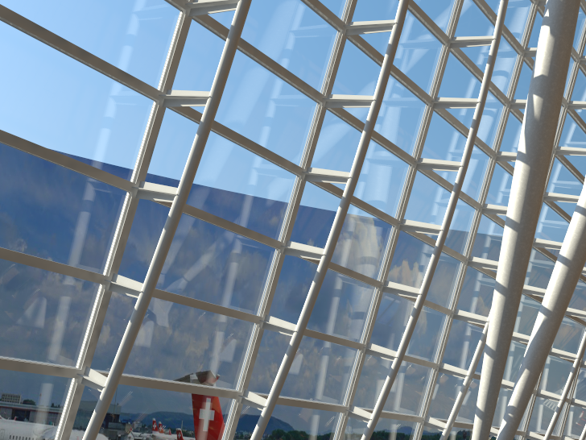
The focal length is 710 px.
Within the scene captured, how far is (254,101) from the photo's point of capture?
9657 mm

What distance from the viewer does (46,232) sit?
7.63 m

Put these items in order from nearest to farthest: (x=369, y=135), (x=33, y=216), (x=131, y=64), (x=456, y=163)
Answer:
1. (x=33, y=216)
2. (x=131, y=64)
3. (x=369, y=135)
4. (x=456, y=163)

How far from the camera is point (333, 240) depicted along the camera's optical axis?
9730mm

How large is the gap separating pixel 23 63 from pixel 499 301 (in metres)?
8.63

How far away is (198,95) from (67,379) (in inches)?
139

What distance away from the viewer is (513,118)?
1519cm

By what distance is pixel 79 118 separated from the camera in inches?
307

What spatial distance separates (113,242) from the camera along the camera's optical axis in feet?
27.1

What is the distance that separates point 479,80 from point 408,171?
2.77 m

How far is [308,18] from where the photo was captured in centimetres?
1024

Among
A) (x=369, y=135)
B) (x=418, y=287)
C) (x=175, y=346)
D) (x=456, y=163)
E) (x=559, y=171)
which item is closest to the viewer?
(x=175, y=346)

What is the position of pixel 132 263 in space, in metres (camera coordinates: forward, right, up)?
(8.48, -1.92, -0.52)

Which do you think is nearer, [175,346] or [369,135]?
[175,346]

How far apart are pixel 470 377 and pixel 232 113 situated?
743 cm

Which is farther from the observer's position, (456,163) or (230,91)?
(456,163)

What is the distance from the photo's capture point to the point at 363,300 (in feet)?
39.5

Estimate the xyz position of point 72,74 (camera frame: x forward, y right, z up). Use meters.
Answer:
(7.68, -2.32, 1.52)

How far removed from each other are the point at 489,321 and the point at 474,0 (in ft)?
19.6

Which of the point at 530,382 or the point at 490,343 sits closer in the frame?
the point at 490,343

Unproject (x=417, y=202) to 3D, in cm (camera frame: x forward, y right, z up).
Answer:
(1288, 225, 30)

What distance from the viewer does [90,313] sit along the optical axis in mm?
8127

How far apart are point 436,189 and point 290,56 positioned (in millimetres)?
4550
